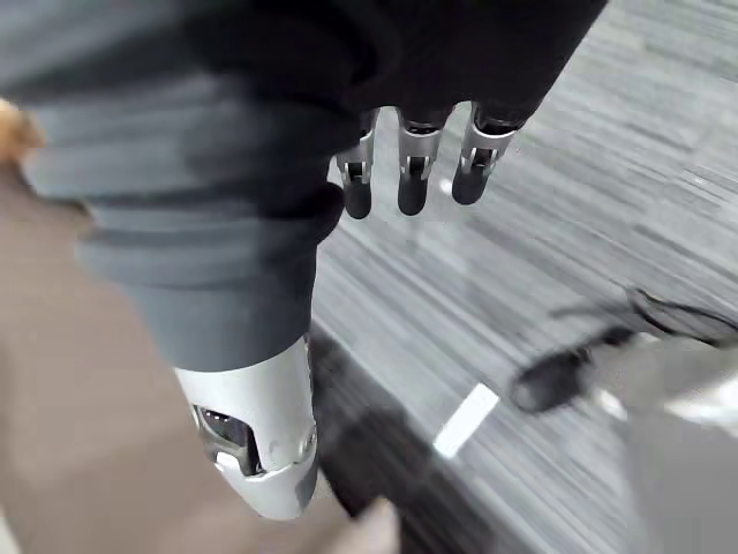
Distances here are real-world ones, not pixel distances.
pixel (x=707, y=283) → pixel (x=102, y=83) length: 72.1 centimeters
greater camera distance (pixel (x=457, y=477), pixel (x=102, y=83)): pixel (x=457, y=477)
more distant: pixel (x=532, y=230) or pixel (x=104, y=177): pixel (x=532, y=230)
